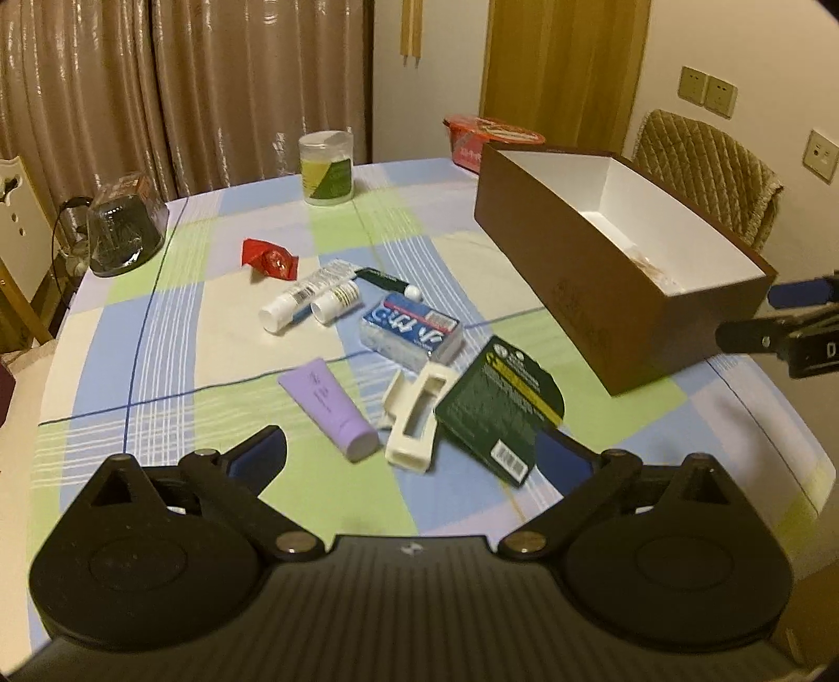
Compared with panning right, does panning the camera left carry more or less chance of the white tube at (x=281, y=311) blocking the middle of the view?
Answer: more
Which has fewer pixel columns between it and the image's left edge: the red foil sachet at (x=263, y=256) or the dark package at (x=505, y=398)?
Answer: the red foil sachet
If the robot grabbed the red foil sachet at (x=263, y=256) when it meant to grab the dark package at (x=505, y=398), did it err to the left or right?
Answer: left
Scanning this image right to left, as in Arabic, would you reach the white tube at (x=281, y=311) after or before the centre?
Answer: after
